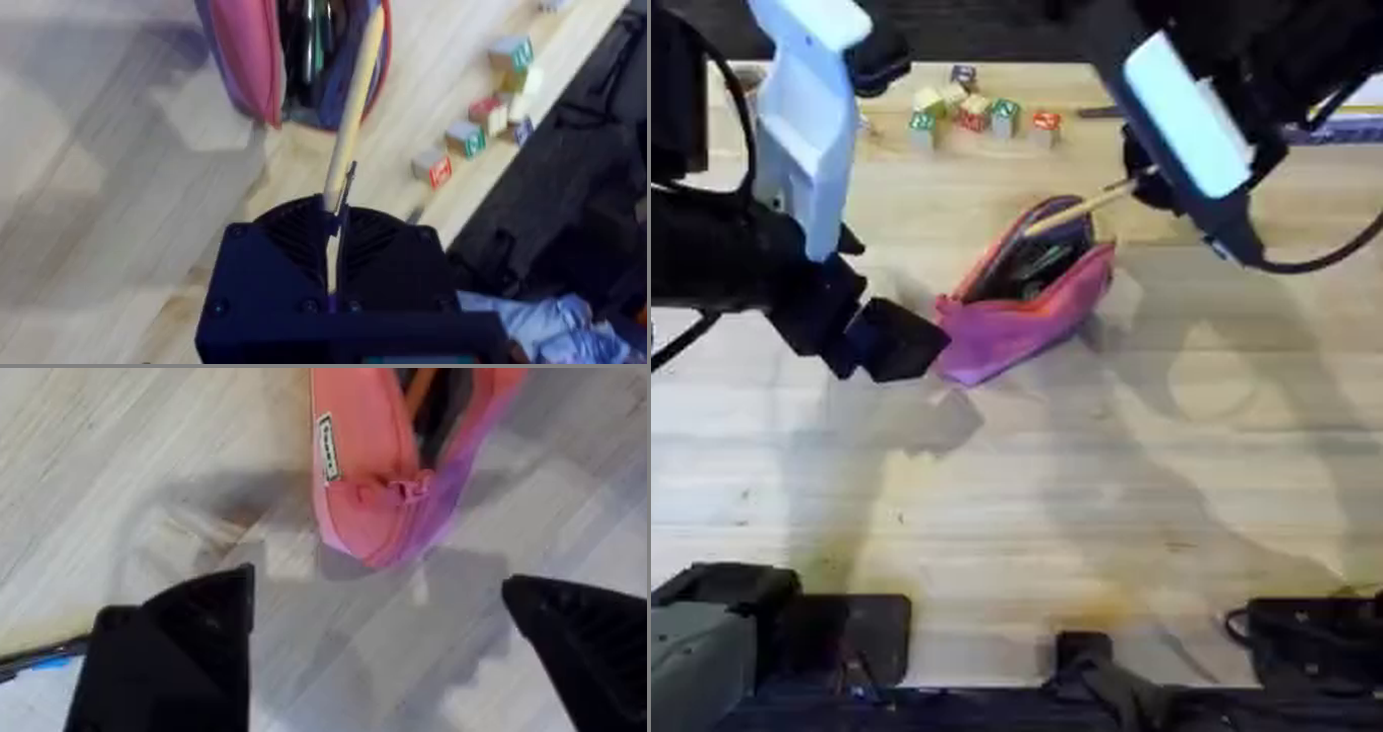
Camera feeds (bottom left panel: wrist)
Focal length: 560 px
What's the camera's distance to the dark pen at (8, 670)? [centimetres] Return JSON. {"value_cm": 33}
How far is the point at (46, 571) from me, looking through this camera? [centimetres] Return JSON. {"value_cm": 33}
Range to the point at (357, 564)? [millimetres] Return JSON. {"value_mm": 344}
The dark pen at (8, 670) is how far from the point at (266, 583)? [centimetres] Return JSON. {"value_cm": 17}
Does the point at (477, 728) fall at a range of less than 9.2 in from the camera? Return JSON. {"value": false}
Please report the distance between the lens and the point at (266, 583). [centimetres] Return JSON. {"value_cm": 34}
